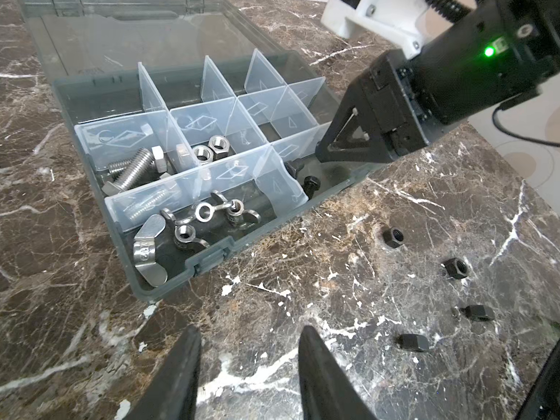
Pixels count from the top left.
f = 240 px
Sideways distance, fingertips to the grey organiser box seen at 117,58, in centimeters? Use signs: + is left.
16.6
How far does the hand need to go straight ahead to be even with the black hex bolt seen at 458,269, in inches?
6.4
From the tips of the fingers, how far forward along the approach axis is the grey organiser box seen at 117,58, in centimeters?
29.1
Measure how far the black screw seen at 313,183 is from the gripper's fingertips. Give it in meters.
0.212
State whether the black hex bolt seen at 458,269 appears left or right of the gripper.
right
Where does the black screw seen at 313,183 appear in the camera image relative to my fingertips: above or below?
above
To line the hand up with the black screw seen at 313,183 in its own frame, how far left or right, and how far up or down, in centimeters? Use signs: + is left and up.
-7.5, -2.2
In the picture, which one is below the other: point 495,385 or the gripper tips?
point 495,385
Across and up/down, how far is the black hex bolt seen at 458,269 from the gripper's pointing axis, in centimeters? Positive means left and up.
-25.1, -11.2
